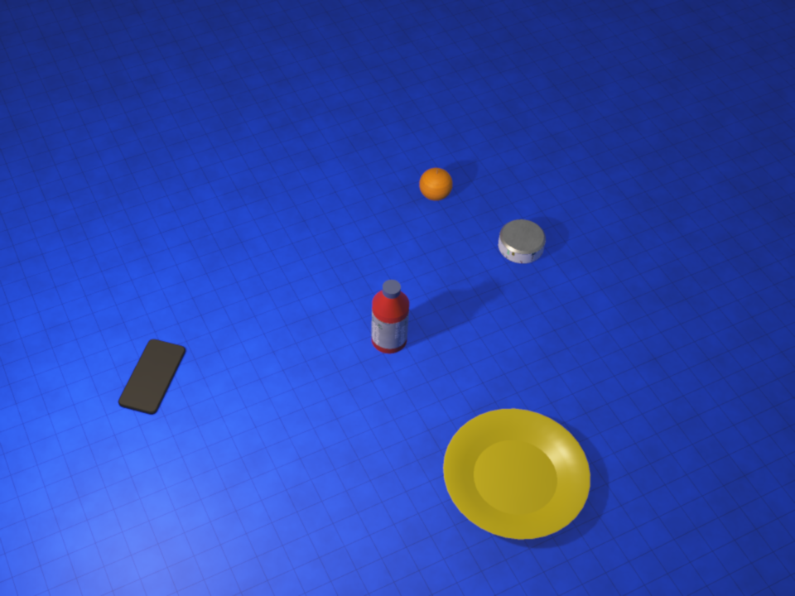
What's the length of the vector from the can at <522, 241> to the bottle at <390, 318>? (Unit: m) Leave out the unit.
0.34
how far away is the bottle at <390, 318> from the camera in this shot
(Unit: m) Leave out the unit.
1.83
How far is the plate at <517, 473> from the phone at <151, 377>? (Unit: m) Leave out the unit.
0.63
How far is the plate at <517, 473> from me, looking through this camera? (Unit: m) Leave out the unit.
1.78
